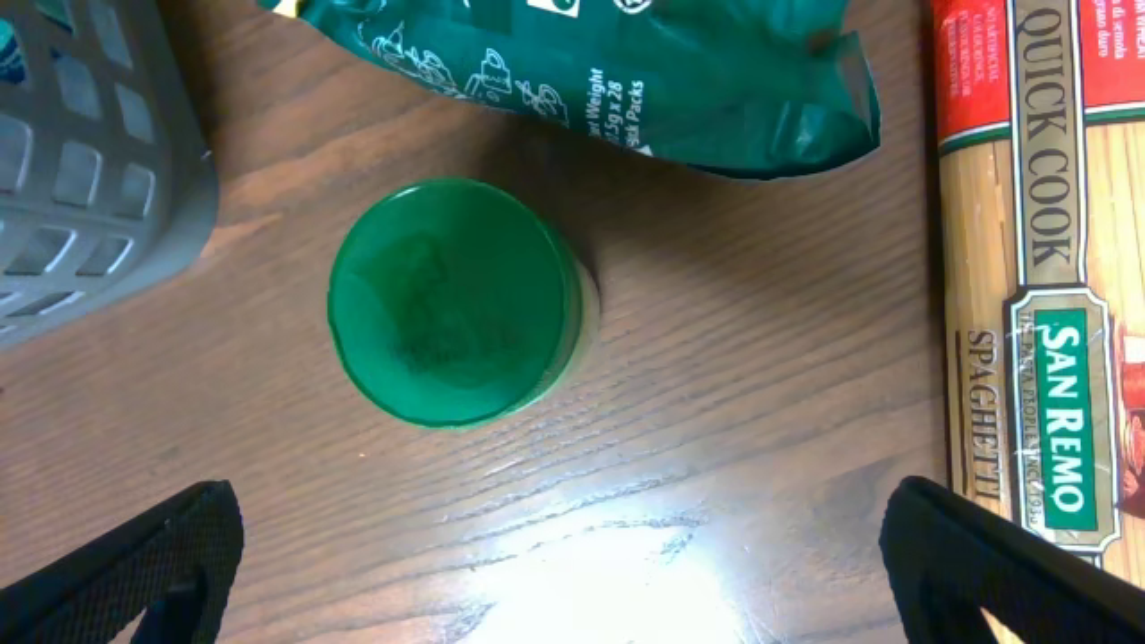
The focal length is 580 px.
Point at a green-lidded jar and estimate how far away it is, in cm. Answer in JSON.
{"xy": [457, 303], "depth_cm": 14.9}
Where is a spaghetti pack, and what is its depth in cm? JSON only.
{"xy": [1047, 269], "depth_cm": 17.5}
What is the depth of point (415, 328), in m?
0.150
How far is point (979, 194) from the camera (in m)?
0.186
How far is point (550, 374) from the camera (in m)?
0.150
